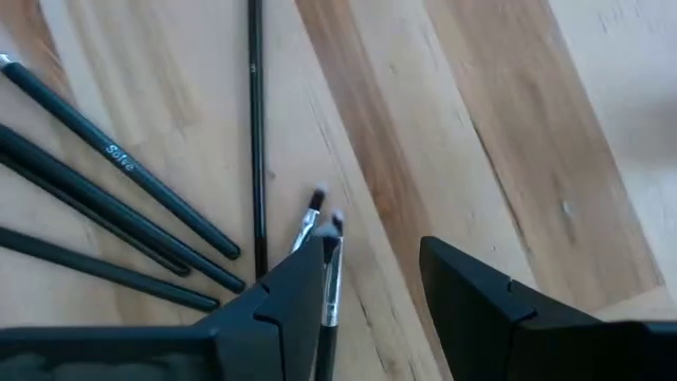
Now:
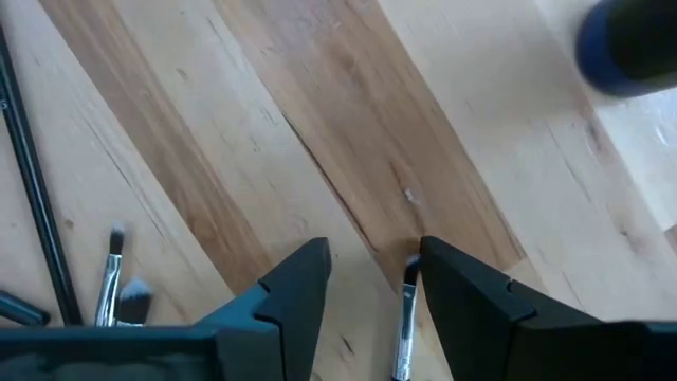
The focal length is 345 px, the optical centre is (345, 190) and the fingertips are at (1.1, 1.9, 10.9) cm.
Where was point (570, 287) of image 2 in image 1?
out of view
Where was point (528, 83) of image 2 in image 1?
out of view
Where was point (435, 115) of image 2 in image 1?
[598, 142]
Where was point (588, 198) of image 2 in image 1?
out of view
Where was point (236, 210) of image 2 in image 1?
[416, 192]
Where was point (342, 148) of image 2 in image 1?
[515, 157]
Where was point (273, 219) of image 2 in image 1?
[446, 205]
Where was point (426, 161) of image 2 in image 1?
[583, 182]
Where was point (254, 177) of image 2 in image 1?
[436, 165]
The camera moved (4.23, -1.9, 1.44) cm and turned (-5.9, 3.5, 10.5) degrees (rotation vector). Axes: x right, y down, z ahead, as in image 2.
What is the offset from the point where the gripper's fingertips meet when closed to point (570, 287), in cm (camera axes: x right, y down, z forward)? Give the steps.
Same point in image 1: out of view, so can't triangulate
Depth by eye ≈ 9.9 cm
Right of the camera = (x - centre x) × depth / focal length = (570 - 345) × 9.9 / 345 = 6.5 cm
Down from the camera = (y - centre y) × depth / focal length = (287 - 190) × 9.9 / 345 = 2.8 cm
From the fingertips = (right, down, depth) - fingertips = (6.5, 2.8, 9.9) - (1.1, 1.9, 10.9) = (5.4, 0.9, -1.0) cm
Between the fingers? no
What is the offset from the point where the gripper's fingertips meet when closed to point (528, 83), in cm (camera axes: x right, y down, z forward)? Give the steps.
Same point in image 1: out of view, so can't triangulate
Depth by eye ≈ 9.3 cm
Right of the camera = (x - centre x) × depth / focal length = (528 - 345) × 9.3 / 345 = 4.9 cm
Down from the camera = (y - centre y) × depth / focal length = (83 - 190) × 9.3 / 345 = -2.9 cm
From the fingertips = (right, down, depth) - fingertips = (4.9, -2.9, 9.3) - (1.1, 1.9, 10.9) = (3.8, -4.8, -1.6) cm
Between the fingers? no
